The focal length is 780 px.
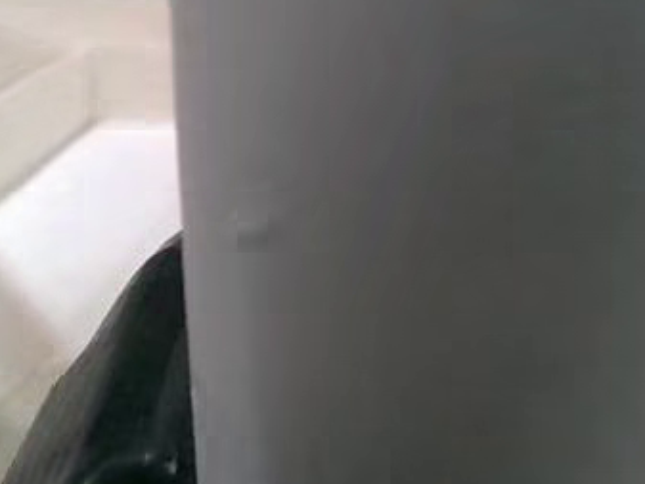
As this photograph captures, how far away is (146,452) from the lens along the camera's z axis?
60 millimetres

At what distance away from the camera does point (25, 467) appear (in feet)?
0.209

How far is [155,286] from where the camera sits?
0.072 m

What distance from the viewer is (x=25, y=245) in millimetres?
247

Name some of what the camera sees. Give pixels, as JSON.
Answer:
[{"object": "held leg", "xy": [521, 161]}]

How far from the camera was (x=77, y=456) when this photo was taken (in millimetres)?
60

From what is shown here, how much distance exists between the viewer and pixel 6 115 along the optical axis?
0.289m

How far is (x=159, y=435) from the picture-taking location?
61mm
